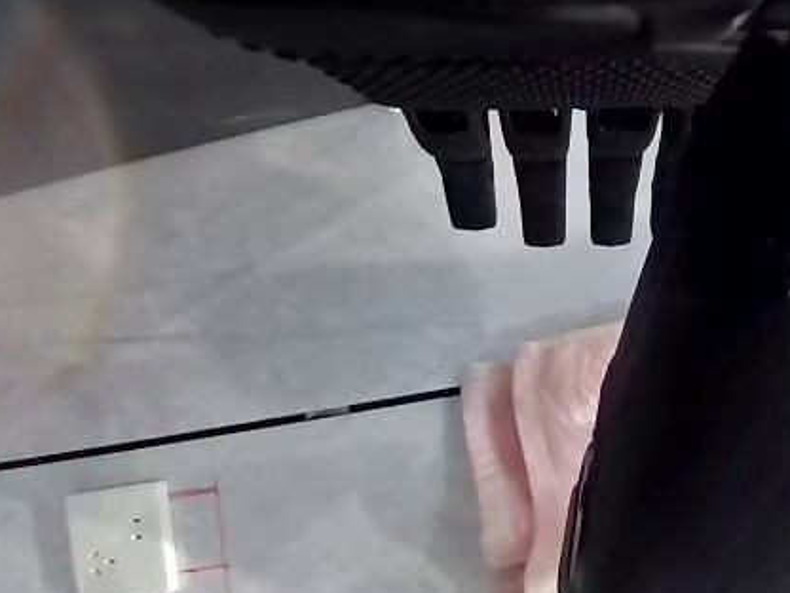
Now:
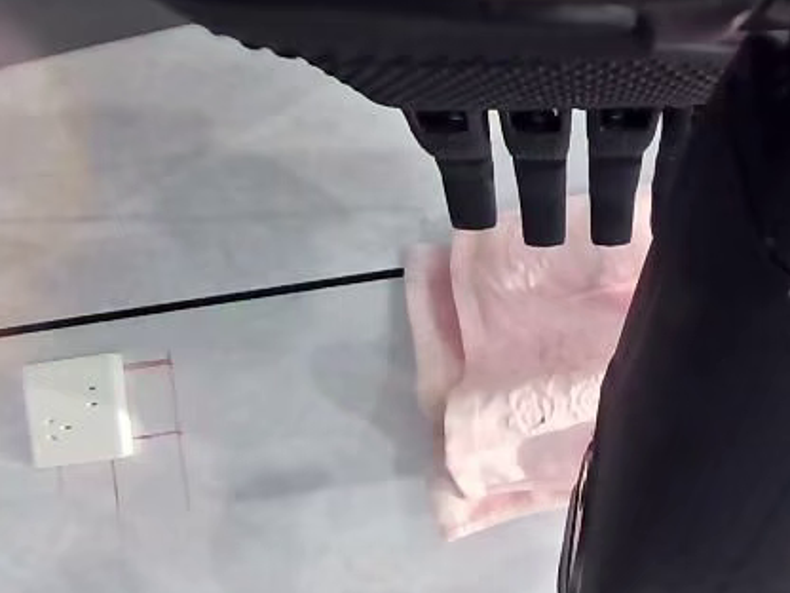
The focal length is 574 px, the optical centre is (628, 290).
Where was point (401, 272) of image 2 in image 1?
[458, 392]
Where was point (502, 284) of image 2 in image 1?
[570, 417]
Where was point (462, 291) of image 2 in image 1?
[527, 422]
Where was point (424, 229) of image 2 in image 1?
[482, 345]
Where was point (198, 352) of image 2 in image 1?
[246, 480]
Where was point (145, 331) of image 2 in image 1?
[191, 458]
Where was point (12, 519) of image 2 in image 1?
out of view
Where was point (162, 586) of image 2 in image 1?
out of view
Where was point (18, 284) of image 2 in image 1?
[61, 407]
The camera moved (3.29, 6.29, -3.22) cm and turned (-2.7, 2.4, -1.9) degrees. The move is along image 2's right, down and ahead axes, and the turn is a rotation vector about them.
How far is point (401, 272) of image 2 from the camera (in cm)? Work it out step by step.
Match in image 1: (458, 392)
Lens distortion: small
Without the rotation = (458, 392) rotated by (2.7, -2.4, 1.9) degrees = (430, 359)
Shift in y = 359 − 272 = 87 px
Pixels from centre = 359 − 290 = 69 px
Depth = (focal length × move down − pixels from centre × move ahead) ÷ shift = (574 × 6.29 − 69 × (-3.22)) ÷ 87 = (3610.46 − (-222.18)) ÷ 87 = 3832.64 ÷ 87 = 44.1 cm
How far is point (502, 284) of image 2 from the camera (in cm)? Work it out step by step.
Match in image 1: (570, 417)
Lens distortion: small
Without the rotation = (570, 417) rotated by (2.7, -2.4, 1.9) degrees = (543, 387)
Shift in y = 387 − 284 = 103 px
Pixels from centre = 387 − 290 = 97 px
Depth = (focal length × move down − pixels from centre × move ahead) ÷ shift = (574 × 6.29 − 97 × (-3.22)) ÷ 103 = (3610.46 − (-312.34)) ÷ 103 = 3922.8 ÷ 103 = 38.1 cm
